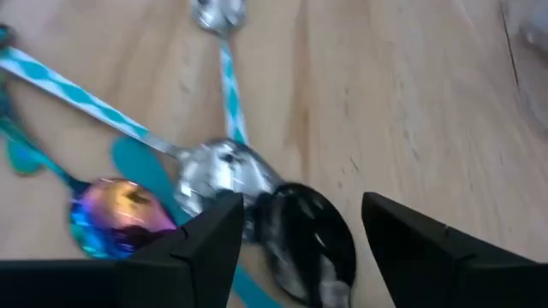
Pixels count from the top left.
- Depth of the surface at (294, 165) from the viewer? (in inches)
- 5.9 inches
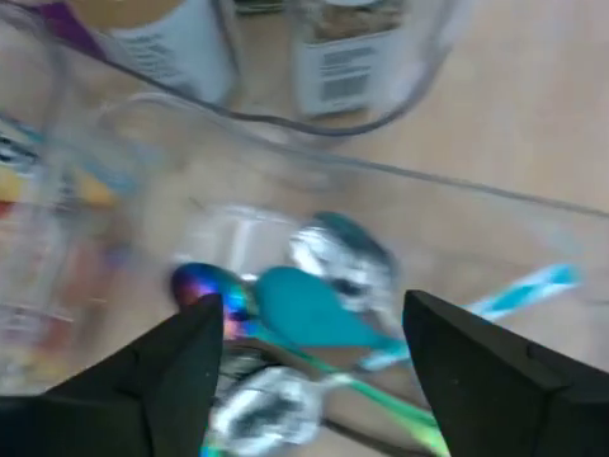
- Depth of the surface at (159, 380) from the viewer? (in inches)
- 2.4 inches
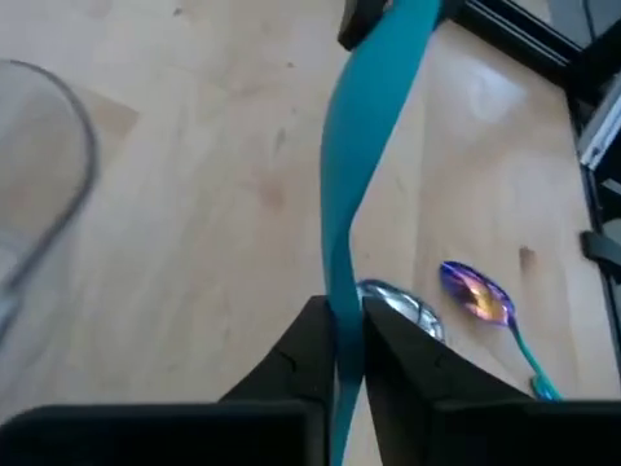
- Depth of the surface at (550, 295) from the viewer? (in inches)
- 12.2 inches
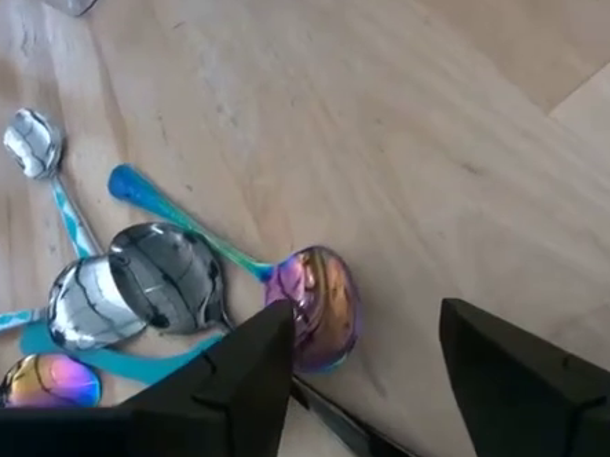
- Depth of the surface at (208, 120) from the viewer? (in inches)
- 7.9 inches
